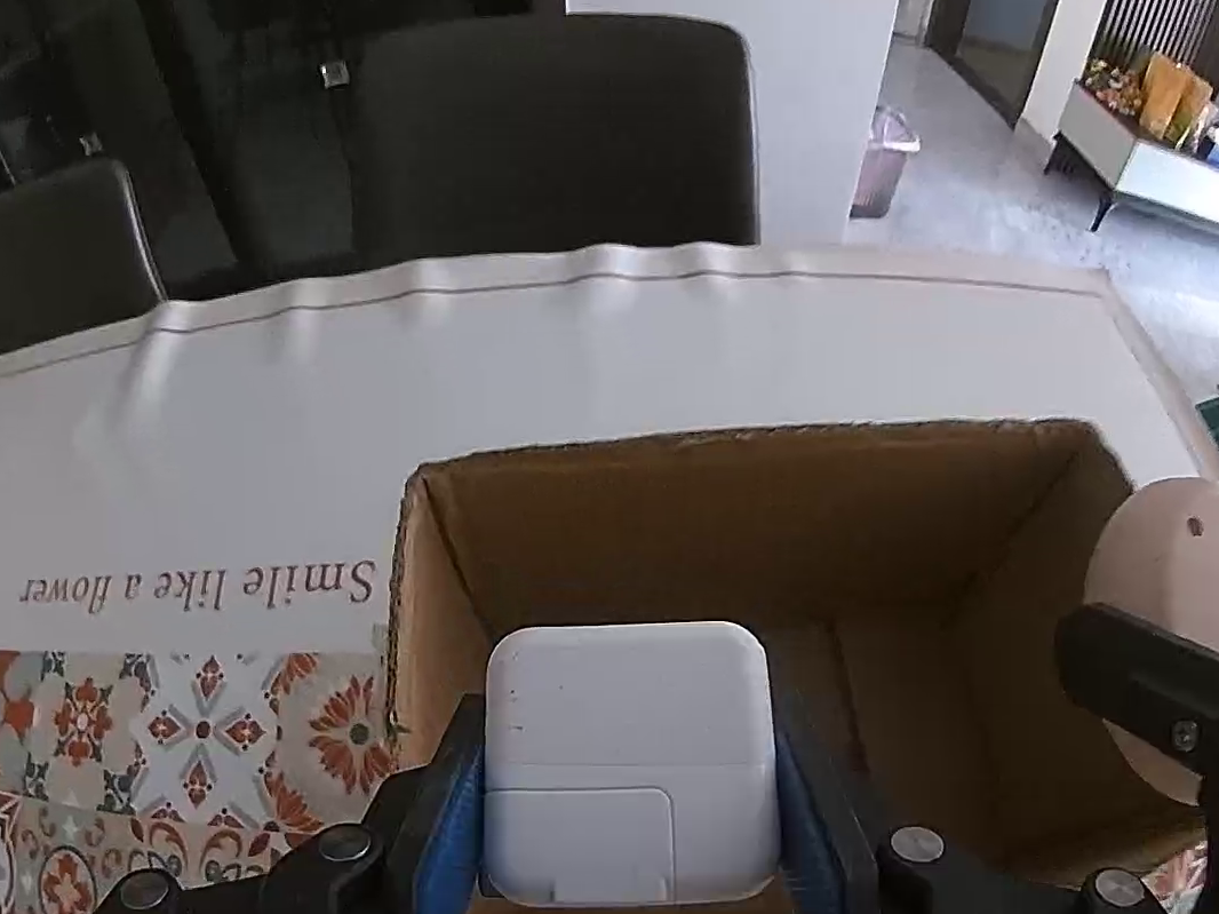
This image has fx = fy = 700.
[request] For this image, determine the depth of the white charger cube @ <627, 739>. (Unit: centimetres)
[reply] 9.7 cm
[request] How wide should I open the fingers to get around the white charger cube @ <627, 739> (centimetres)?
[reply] 4.1 cm
